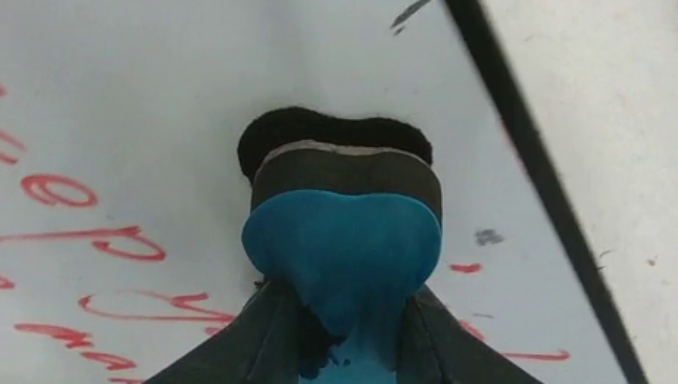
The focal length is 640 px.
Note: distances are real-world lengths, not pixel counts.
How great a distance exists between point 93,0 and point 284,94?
3.6 cm

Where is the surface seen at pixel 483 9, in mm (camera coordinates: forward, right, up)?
(284, 64, 81)

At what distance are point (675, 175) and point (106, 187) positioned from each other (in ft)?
0.934

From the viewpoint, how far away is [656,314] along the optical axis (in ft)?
1.103

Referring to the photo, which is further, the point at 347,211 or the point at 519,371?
the point at 347,211

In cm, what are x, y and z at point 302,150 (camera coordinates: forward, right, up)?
(12.0, -0.7, 0.8)

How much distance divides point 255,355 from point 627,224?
10.89 inches

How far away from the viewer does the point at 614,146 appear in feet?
1.015

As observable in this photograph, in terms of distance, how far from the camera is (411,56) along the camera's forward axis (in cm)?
11.3

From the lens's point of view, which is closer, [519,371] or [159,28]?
[519,371]

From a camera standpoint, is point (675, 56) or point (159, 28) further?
point (675, 56)

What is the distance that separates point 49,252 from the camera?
0.529 ft

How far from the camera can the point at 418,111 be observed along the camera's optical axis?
121mm

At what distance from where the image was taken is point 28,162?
138mm

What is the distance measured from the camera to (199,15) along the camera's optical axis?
0.111m

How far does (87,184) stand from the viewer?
5.62 inches

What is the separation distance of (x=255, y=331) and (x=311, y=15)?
0.054 meters

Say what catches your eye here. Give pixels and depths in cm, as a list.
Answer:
- blue eraser (341, 244): 11.5 cm
